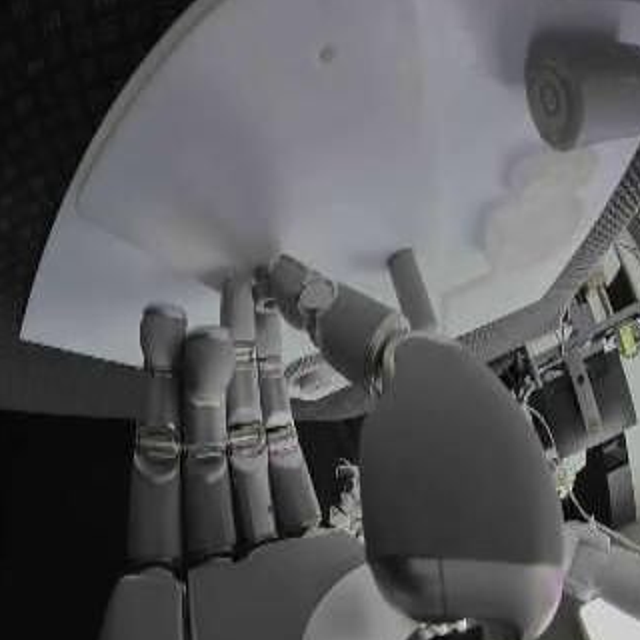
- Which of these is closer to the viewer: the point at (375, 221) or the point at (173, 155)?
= point at (173, 155)
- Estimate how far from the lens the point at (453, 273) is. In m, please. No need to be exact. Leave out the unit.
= 0.19
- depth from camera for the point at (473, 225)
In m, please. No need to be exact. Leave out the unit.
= 0.15
